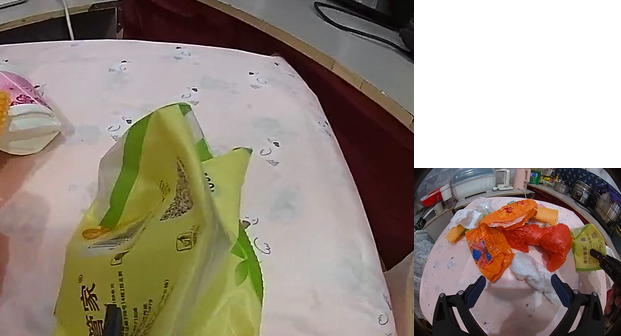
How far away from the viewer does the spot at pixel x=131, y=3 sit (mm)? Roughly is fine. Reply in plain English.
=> 791 millimetres.
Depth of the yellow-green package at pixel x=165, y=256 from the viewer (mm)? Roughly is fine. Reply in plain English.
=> Somewhere near 108 millimetres.
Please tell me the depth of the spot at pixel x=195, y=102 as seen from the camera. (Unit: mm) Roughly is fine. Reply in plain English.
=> 319 millimetres from the camera.
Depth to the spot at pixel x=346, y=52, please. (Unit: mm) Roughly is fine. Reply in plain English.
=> About 426 millimetres.
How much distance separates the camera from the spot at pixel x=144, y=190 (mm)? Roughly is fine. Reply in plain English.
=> About 140 millimetres from the camera.
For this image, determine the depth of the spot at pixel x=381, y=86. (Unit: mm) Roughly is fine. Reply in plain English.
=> I'd say 368 millimetres.
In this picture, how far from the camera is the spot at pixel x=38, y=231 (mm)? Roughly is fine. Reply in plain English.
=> Estimated at 193 millimetres.
